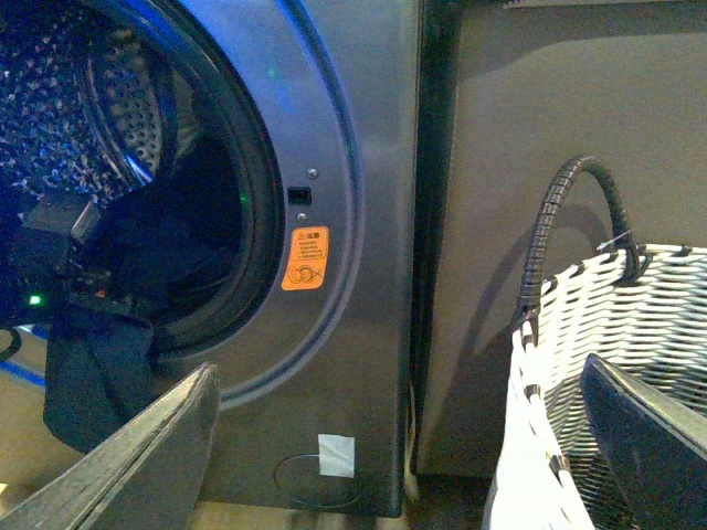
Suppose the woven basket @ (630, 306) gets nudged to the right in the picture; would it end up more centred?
no
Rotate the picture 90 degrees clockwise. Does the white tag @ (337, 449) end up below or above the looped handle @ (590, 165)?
above
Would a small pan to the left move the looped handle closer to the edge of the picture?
yes
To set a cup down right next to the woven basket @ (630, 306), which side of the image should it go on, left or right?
right
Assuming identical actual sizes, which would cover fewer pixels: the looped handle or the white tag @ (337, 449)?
the white tag
